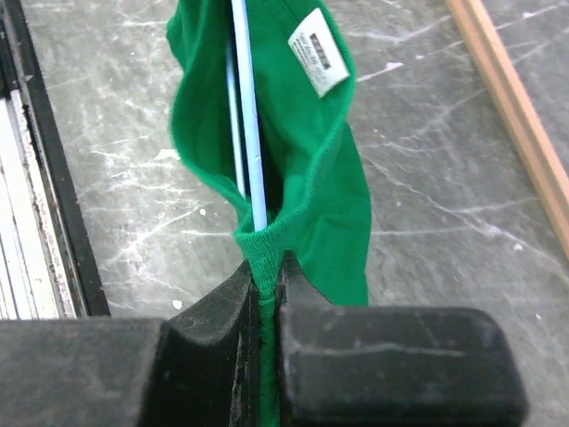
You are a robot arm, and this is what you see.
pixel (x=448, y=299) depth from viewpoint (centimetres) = 39.5
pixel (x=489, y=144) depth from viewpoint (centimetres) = 43.0
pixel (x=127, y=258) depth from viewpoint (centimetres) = 41.5
